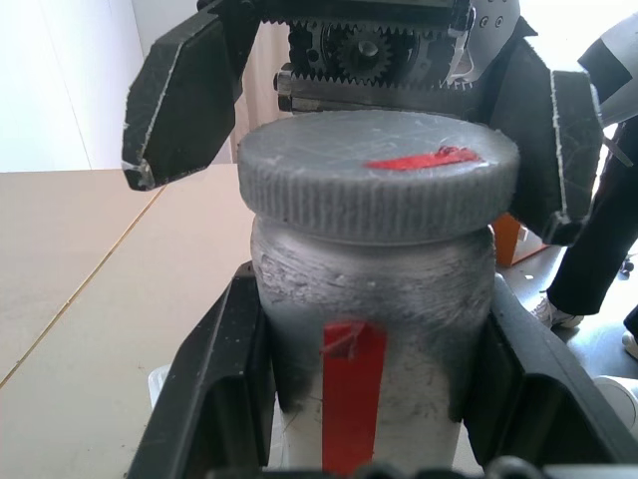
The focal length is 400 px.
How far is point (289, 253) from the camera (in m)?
0.060
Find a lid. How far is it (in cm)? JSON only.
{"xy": [397, 164], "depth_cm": 5.6}
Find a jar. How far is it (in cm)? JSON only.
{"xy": [373, 246], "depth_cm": 5.6}
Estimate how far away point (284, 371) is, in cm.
7.2
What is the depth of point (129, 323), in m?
0.336
